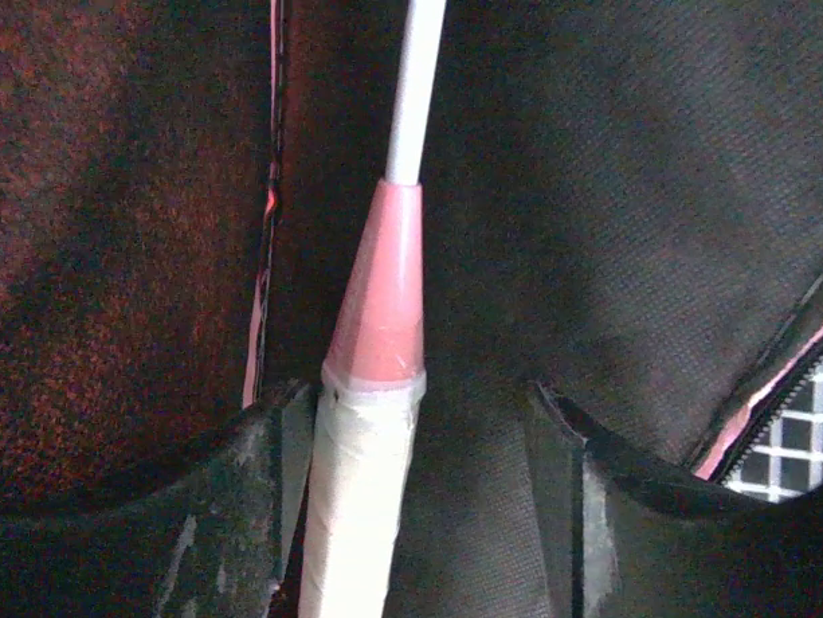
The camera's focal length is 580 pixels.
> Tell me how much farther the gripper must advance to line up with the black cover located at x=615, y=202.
35 mm
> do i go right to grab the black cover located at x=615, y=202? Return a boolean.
True
